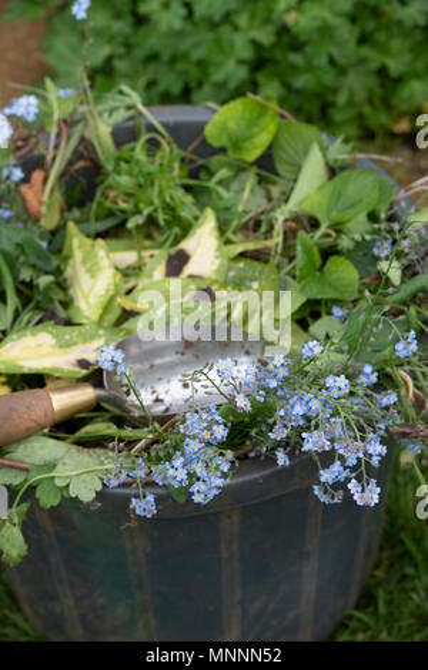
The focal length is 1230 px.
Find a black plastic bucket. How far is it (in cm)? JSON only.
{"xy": [201, 548], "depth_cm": 104.4}
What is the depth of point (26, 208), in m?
1.180
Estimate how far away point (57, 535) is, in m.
1.058
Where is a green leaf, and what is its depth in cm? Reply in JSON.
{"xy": [90, 278], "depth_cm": 114.1}
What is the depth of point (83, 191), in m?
1.259
